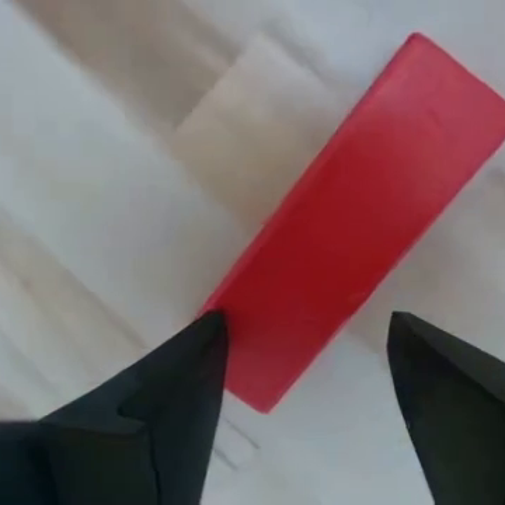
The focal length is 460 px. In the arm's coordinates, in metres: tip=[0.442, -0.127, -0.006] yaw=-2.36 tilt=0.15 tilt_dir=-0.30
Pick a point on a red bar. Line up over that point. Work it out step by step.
Red bar: at (357, 278)
Spot straight below the gripper: (310, 334)
Gap right in the image ≈ 0.009 m
Gap up in the image ≈ 0.016 m
Image right, in the arm's axes = (cos(yaw), sin(yaw)) = (cos(-2.36), sin(-2.36)) = (-0.710, -0.704)
Image up, in the arm's axes = (-sin(yaw), cos(yaw)) = (0.704, -0.710)
Move = gap right × image right + gap up × image up = 0.009 × (-0.710, -0.704) + 0.016 × (0.704, -0.710) = (0.005, -0.018) m
New position = tip + move = (0.442, -0.127) + (0.005, -0.018) = (0.447, -0.145) m
Distance to move = √(0.005² + (-0.018)²) = 0.019 m
Lined up before the move (within 0.02 m)? 0.019 < 0.02, so yes
